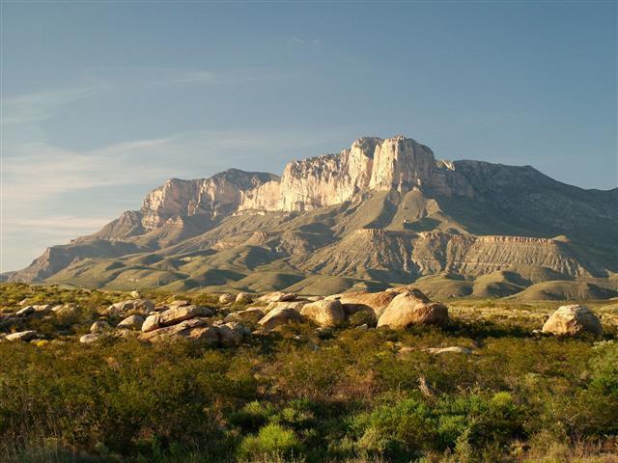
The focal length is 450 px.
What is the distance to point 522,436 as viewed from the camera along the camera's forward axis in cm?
1296

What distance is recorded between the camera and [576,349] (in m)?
23.2

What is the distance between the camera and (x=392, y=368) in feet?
58.7

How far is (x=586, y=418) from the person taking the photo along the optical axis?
12.9 m

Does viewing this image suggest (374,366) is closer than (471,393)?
No

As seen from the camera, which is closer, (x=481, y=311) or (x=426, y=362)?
(x=426, y=362)

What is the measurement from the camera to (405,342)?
86.8ft

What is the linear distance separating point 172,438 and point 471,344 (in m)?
19.0

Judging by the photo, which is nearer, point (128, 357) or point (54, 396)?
point (54, 396)

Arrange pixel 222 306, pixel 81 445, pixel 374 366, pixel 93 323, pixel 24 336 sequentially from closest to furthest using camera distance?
1. pixel 81 445
2. pixel 374 366
3. pixel 24 336
4. pixel 93 323
5. pixel 222 306

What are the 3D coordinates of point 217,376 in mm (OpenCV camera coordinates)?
(-3288, 5236, 16250)

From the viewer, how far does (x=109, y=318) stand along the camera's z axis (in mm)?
35031

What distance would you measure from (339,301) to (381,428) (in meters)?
23.9

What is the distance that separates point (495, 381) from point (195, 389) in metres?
11.3

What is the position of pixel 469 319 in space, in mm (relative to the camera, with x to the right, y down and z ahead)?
(13657, 7505, 38312)

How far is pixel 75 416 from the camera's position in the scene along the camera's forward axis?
13.3m

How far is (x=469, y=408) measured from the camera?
45.3 ft

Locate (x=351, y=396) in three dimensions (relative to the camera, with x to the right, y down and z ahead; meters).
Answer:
(1.50, 5.90, 16.06)

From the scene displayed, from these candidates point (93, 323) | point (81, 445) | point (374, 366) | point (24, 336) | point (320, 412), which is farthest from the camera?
point (93, 323)

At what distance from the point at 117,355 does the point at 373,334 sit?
14621 millimetres

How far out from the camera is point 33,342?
26.6 metres

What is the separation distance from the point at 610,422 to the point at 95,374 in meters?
17.2

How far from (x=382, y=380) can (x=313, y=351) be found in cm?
682
